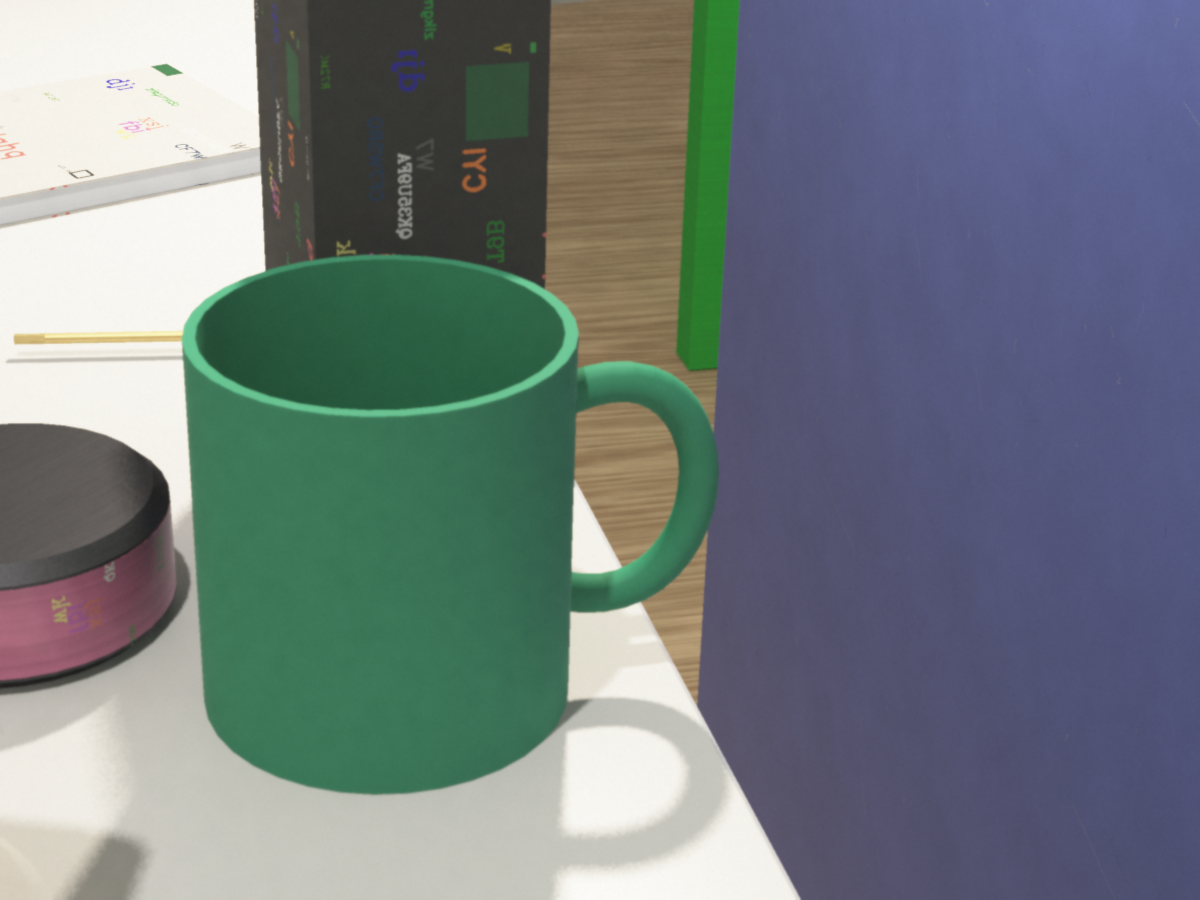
I'd like to know the distance between the spot at pixel 99,63 and the mug at 403,523. Reply in plain English.
Answer: The spot at pixel 99,63 and the mug at 403,523 are 581 mm apart.
Work out how far the mug at 403,523 is from the camera's viewpoint. Reply in plain English.
Answer: Along the camera's viewing axis, the mug at 403,523 is 473 mm out.
I need the actual distance from the spot at pixel 94,186 to the spot at pixel 13,482, not the on-screen one. Reply in plain English.
Answer: The estimated distance from the spot at pixel 13,482 to the spot at pixel 94,186 is 290 mm.
Give the depth of the spot at pixel 951,729 relative to the camera. Reply in plain English.
Answer: The estimated depth of the spot at pixel 951,729 from the camera is 1096 mm.
How far is the spot at pixel 94,186 from me, looking through this camera? Reply in plain English.
Answer: The camera is separated from the spot at pixel 94,186 by 826 mm.
How far back from the lens is the spot at pixel 99,63? Reply in plain English.
Answer: The camera sees the spot at pixel 99,63 at a depth of 989 mm.
Say the depth of the spot at pixel 560,94. Reply in plain English.
Answer: The distance between the lens and the spot at pixel 560,94 is 3158 mm.
